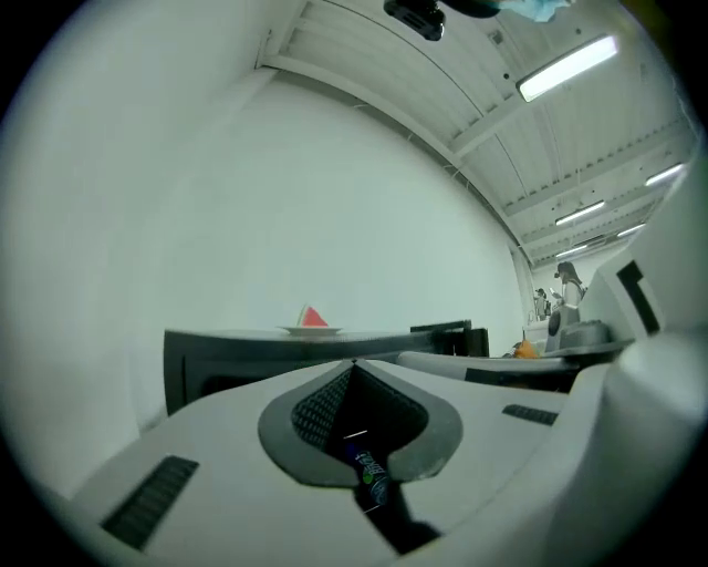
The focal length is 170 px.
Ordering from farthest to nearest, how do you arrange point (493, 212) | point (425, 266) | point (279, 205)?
point (493, 212) > point (425, 266) > point (279, 205)

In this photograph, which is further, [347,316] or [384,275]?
[384,275]

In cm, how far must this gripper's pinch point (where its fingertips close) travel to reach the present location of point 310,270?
47.2

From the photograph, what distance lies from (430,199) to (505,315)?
58.43 inches

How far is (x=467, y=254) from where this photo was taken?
1.214 m

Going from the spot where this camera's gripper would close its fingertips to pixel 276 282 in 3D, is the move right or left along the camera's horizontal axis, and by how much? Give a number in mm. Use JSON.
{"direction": "left", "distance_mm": 244}

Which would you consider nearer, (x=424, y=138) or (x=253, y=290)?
(x=253, y=290)

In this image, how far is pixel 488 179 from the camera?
1.789 metres

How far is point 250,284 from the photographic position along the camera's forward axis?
44.6 centimetres

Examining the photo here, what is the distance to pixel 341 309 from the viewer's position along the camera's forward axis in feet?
1.873

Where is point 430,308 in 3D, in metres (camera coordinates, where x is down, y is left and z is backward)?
(0.149, -0.400, -0.810)

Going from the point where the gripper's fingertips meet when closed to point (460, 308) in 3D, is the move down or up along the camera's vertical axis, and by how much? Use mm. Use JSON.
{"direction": "down", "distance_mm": 134}

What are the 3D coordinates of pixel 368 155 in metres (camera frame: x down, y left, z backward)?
(-0.771, -0.098, -0.898)

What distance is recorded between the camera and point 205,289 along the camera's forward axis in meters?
0.375

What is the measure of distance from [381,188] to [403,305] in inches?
25.05

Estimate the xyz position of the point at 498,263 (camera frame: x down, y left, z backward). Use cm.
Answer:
(-20.4, -178.8, -167.8)

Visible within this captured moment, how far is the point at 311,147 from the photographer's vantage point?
68.9 cm

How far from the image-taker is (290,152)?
2.044 feet

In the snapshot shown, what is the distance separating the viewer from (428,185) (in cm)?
119.2

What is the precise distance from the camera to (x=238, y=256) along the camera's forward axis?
44.3 centimetres

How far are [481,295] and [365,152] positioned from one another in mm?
1388

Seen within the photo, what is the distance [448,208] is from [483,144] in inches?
46.45

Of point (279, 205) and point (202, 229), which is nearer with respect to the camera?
point (202, 229)

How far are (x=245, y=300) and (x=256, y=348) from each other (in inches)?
15.24

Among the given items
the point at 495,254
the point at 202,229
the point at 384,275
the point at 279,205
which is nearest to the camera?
the point at 202,229

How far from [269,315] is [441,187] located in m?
1.680

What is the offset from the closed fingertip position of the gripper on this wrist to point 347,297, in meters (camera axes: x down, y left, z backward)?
(0.010, 0.027, -0.484)
